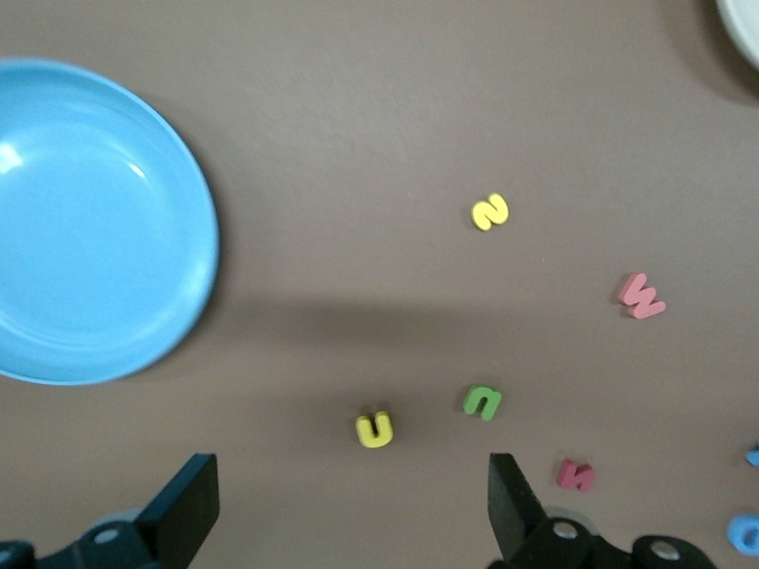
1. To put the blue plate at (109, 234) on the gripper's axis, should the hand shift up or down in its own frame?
up
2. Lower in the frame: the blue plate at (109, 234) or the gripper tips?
the gripper tips
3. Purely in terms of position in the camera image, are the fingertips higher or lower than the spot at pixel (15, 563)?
higher
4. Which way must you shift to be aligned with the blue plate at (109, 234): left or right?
left
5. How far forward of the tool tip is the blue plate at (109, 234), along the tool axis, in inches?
5.7
